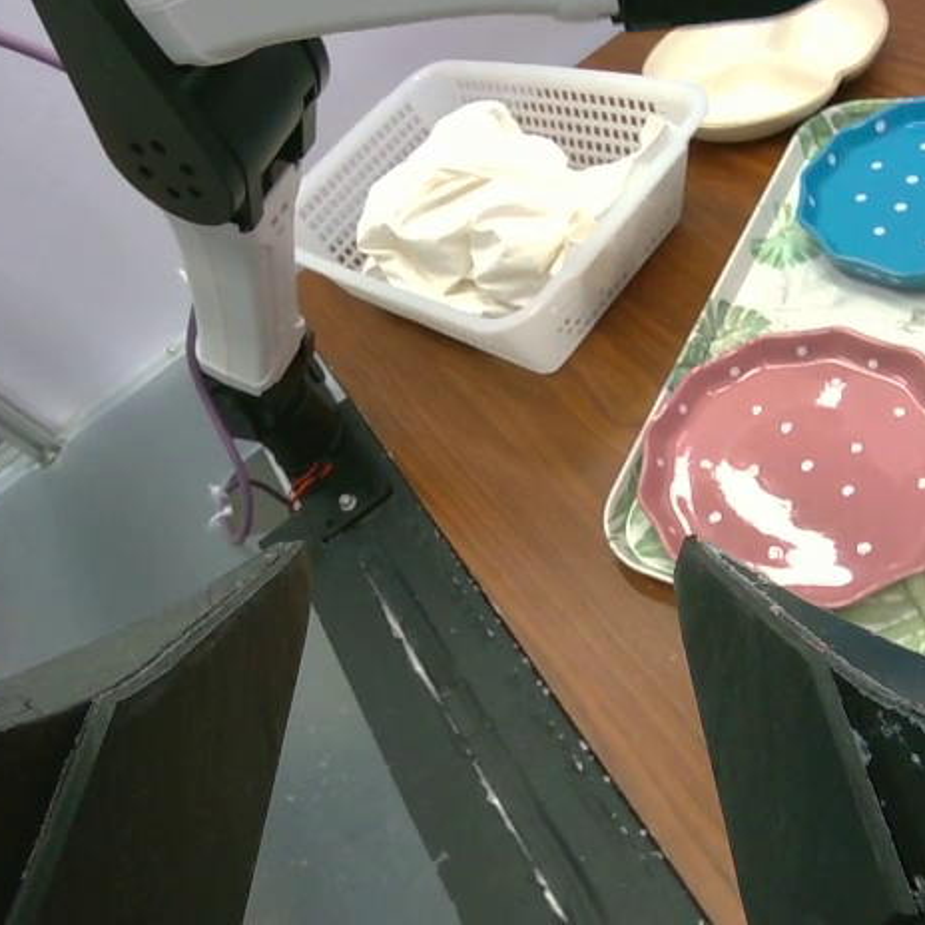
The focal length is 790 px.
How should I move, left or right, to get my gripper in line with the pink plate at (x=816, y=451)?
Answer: In this image, the pink plate at (x=816, y=451) sits on the gripper's right.
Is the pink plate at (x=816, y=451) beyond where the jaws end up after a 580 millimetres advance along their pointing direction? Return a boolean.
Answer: false
